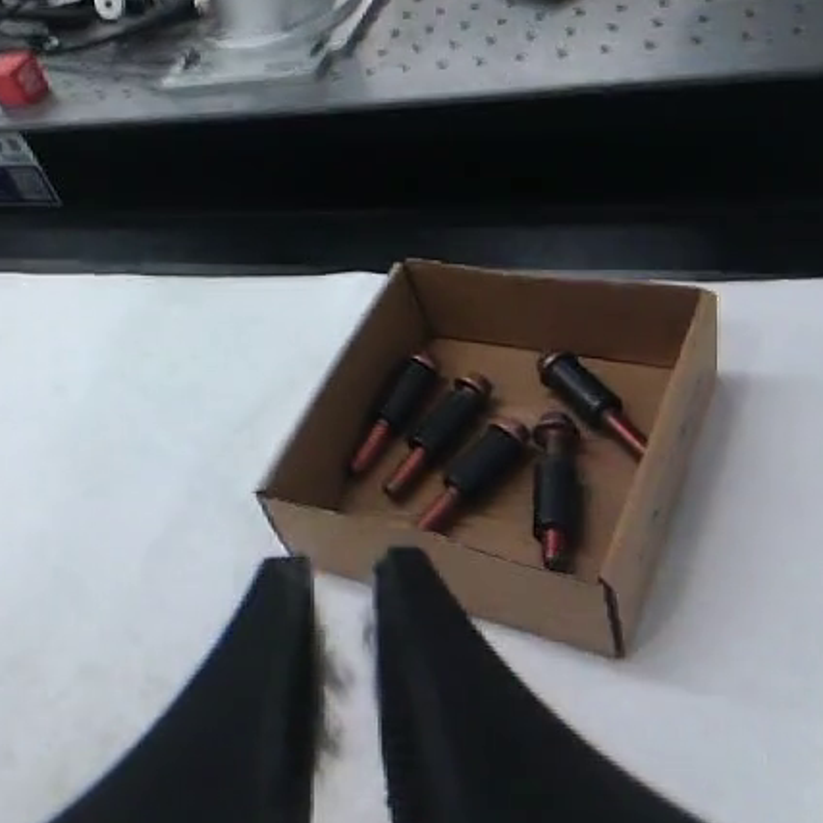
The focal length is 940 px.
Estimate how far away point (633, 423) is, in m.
0.439
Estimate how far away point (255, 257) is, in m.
0.653
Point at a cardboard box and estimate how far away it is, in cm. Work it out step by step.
Location: (644, 336)
Endpoints: (329, 374), (681, 480)
Span in pixels = sqrt((681 - 329)**2 + (480 - 374)**2) = 368 px
Physical span ~ 16.3 cm
Distance = focal length * physical span / span in pixels = 940 * 16.3 / 368 = 41.6 cm
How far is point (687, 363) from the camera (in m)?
0.385
